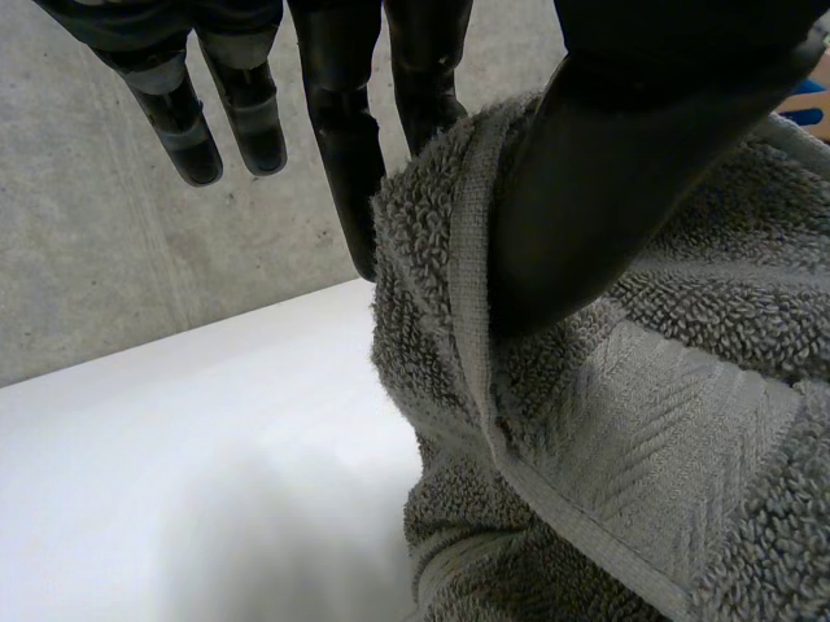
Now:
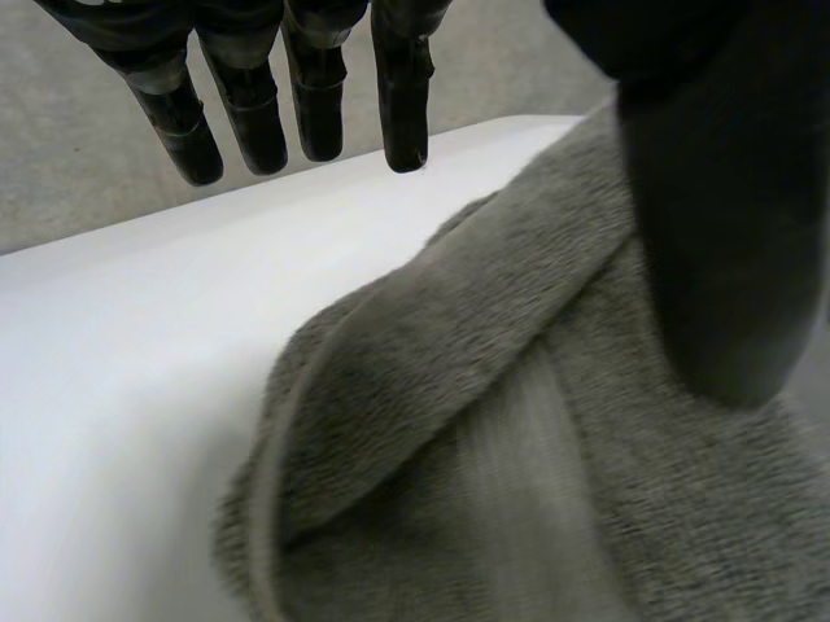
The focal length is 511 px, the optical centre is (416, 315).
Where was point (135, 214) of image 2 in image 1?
[145, 339]
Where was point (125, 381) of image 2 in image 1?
out of view
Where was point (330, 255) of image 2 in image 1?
[278, 424]
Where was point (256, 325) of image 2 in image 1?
[154, 530]
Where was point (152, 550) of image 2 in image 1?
out of view
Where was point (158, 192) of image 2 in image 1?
[169, 318]
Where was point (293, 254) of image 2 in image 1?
[246, 417]
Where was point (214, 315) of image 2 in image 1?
[127, 505]
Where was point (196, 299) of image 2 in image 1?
[126, 476]
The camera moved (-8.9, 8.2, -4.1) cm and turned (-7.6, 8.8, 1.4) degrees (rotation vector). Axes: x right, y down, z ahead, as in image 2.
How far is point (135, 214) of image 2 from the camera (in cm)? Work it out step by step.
Match in image 1: (145, 339)
Lens distortion: small
Without the rotation = (145, 339) rotated by (7.6, -8.8, -1.4) degrees = (34, 278)
Parallax in x = 34 − 135 = -101 px
Pixels from centre = 34 − 416 = -382 px
Depth = (focal length × move right − pixels from centre × move ahead) / parallax = (511 × (-8.9) − (-382) × (-4.1)) / (-101) = (-4547.9 − 1566.2) / (-101) = -6114.1 / (-101) = 60.5 cm
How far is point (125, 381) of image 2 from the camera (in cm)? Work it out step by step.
Match in image 1: out of view, so can't triangulate
Depth ≈ 27.8 cm
